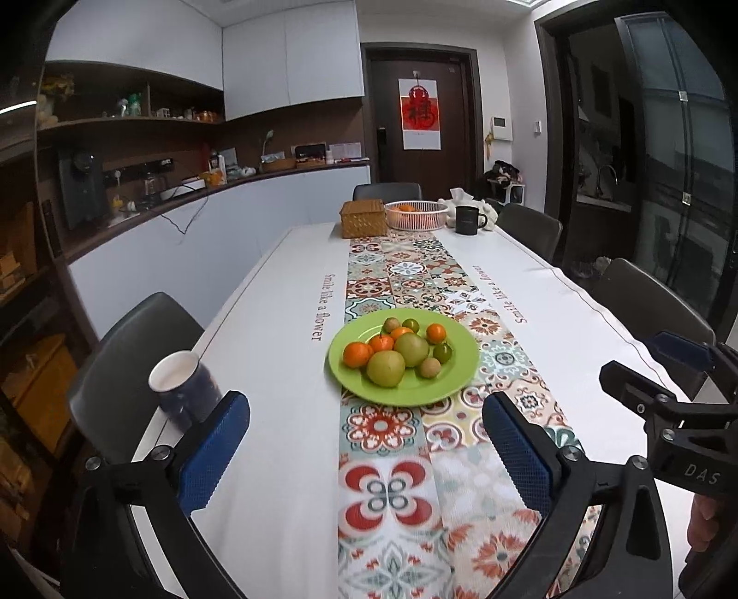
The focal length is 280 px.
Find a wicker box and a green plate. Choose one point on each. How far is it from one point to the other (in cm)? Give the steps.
Wicker box: at (362, 217), depth ≈ 94.5 cm
Green plate: at (413, 390), depth ≈ 35.4 cm
Offset in the image plane ≈ 43.9 cm
Depth offset = 94.5 − 35.4 = 59.1 cm
Straight-line distance = √(offset in the image plane² + depth offset²) = √(43.9² + 59.1²) = 73.6 cm
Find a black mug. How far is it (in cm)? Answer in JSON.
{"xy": [467, 215], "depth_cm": 92.2}
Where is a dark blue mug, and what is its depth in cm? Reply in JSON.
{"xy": [185, 387], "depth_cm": 27.9}
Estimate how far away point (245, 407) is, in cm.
11.0
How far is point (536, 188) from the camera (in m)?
1.729
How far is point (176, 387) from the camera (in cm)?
27.1
